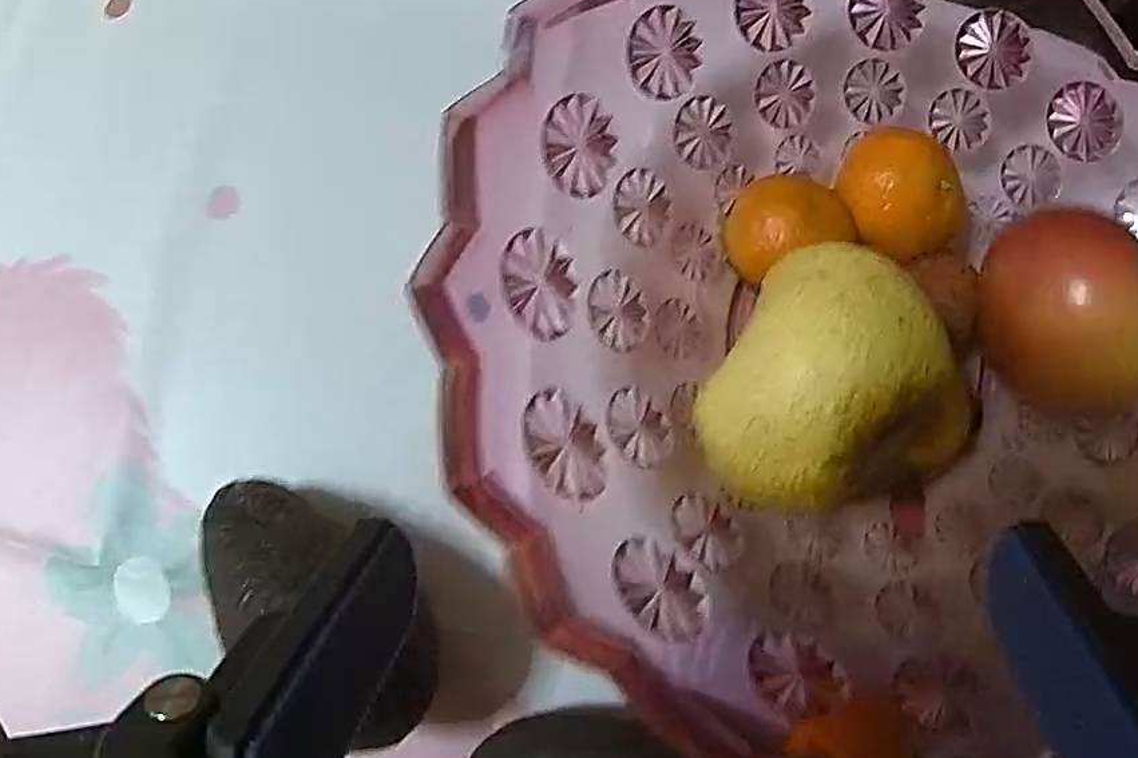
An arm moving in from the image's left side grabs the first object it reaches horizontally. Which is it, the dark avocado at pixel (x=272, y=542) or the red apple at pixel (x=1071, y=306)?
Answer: the dark avocado
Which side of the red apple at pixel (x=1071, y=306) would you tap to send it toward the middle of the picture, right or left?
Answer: right
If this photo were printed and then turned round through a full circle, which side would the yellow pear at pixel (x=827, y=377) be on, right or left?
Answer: right
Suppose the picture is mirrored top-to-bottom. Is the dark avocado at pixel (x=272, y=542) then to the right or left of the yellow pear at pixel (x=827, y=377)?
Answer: left
